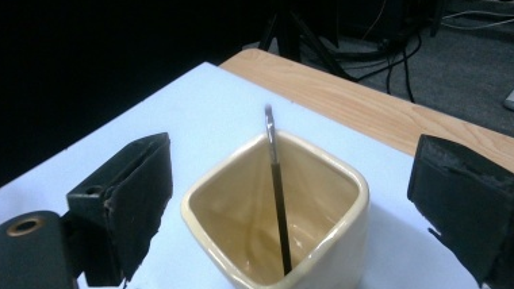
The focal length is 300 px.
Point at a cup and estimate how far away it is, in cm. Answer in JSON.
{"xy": [315, 249], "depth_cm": 13.2}
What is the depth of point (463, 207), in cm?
7.2
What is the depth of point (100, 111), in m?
0.665
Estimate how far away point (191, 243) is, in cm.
26.8
